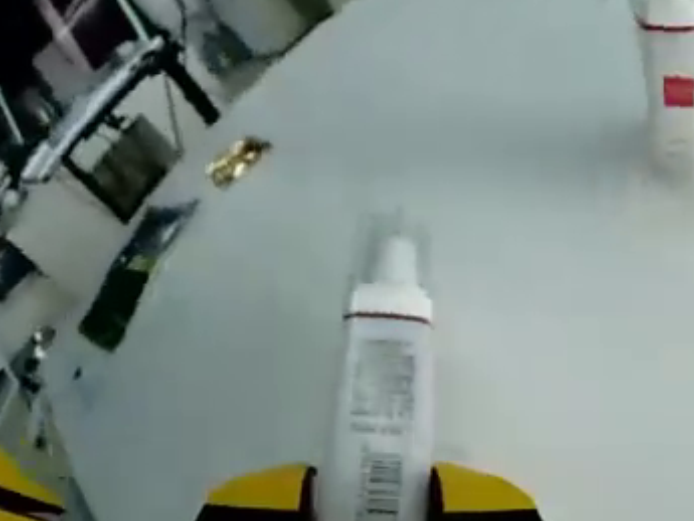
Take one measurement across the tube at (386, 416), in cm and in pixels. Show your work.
True size ≈ 2.4 cm
Edge pixels: (336, 412), (430, 420)
Size in pixels = √((430 − 336)² + (420 − 412)²) = 94 px
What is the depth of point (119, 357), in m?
0.287
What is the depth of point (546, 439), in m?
0.132
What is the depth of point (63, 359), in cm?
33.8
